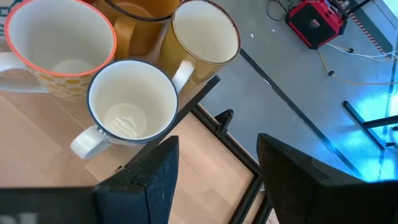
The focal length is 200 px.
Checking the orange-rimmed mug at (59, 46) against the white dark-rimmed mug at (132, 102), the one nearer my gripper is the white dark-rimmed mug.
The in-plane displacement between the gripper axis and the cream-yellow mug at (205, 37) amounts to 4 mm left and 54 mm up.
